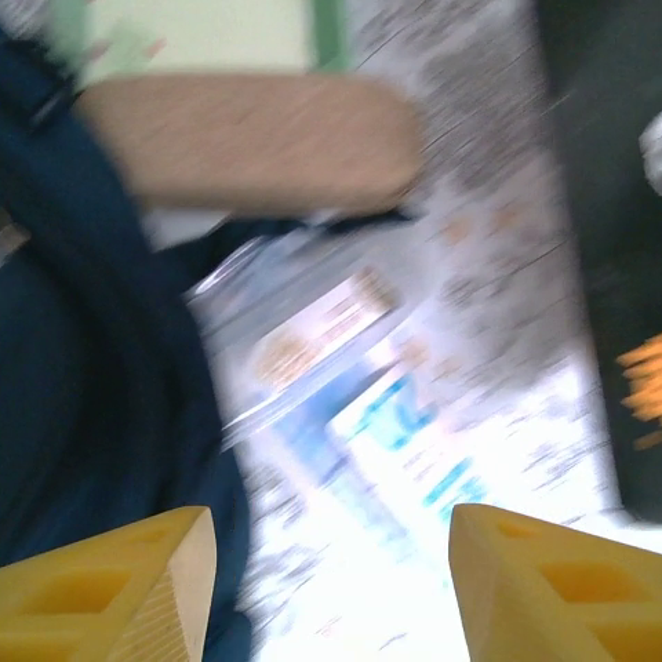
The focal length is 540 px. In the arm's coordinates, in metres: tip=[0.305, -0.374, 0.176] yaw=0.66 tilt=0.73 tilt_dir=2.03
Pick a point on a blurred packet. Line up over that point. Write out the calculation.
Blurred packet: pixel (322, 345)
Where the gripper would land: (277, 495)
Offset right in the picture ~ 0.021 m
Offset up in the picture ~ 0.067 m
Picture right, in the arm's axes = (cos(yaw), sin(yaw)) = (cos(0.66), sin(0.66)) = (0.790, 0.613)
Picture up, in the arm's axes = (-sin(yaw), cos(yaw)) = (-0.613, 0.790)
Move = offset right * picture right + offset up * picture up = 0.021 * (0.790, 0.613) + 0.067 * (-0.613, 0.790) = (-0.024, 0.066) m
New position = tip + move = (0.305, -0.374) + (-0.024, 0.066) = (0.281, -0.308) m
Distance to move = sqrt((-0.024)**2 + 0.066**2) = 0.070 m
Lined up before the move (within 0.02 m)? 0.070 >= 0.02, so no
